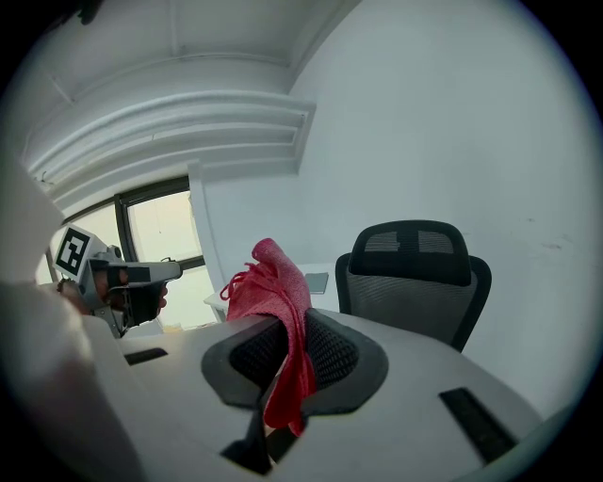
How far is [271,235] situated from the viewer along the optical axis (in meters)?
1.366

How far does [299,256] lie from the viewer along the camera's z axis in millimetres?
1500

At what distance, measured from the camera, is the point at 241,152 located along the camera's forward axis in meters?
1.176

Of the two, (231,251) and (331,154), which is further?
(231,251)

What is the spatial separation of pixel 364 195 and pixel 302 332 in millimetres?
860

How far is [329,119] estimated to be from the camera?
2.750ft

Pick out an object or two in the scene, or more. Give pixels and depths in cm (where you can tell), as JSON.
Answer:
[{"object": "floppy red cloth", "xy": [275, 283], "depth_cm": 10.8}, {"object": "black mesh office chair", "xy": [415, 283]}]

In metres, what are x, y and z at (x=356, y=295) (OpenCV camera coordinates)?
(0.210, 0.215, 0.502)

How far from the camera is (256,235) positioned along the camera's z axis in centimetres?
130.3

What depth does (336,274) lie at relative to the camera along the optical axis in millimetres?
556

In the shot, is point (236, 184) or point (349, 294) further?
point (236, 184)

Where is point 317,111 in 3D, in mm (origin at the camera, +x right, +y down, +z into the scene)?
(125, -1018, 909)

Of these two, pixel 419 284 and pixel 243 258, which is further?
pixel 243 258

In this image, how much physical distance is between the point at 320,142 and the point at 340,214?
1.949 ft

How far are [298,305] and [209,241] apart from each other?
1.263 meters

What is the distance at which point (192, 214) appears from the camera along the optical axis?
1256mm

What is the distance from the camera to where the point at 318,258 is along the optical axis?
4.661ft

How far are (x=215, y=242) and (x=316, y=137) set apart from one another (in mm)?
1234
